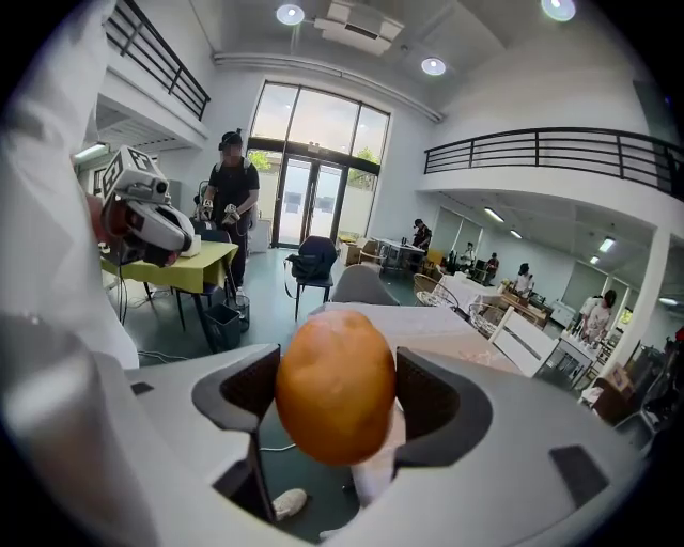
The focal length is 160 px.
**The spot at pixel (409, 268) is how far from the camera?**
The depth is 3.90 m.

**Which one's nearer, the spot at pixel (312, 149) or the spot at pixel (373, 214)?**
The spot at pixel (312, 149) is in front.

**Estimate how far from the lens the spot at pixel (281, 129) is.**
The spot at pixel (281, 129) sits about 3.11 m away.

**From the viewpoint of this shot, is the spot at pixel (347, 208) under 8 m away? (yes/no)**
Yes

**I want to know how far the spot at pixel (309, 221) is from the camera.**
It's 4.18 m away.

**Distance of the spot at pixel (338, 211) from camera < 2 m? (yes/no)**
No

